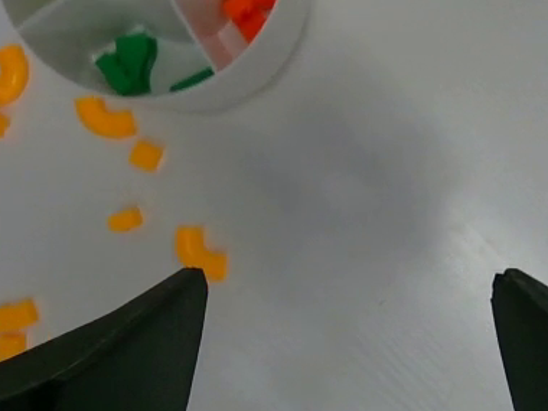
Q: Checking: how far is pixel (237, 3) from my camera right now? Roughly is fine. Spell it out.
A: Thirty centimetres.
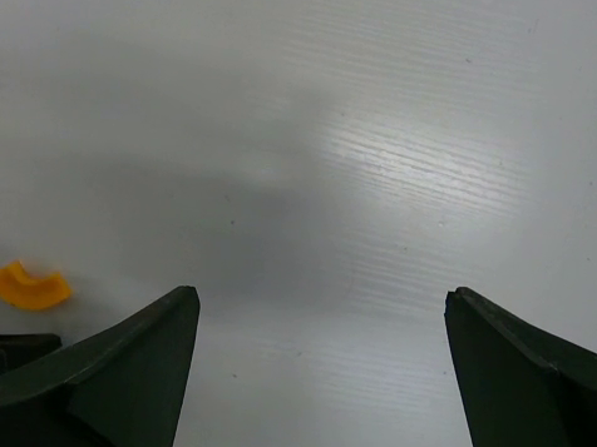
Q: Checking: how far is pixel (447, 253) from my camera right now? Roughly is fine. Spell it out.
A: Twenty-nine centimetres.
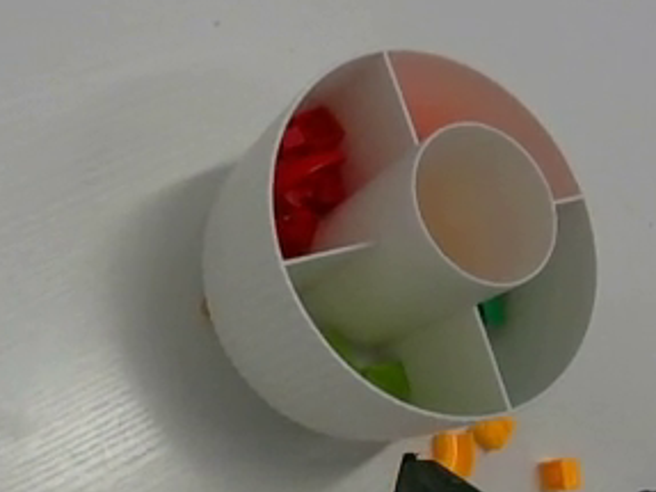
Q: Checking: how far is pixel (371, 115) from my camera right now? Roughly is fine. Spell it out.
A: Thirty-eight centimetres.
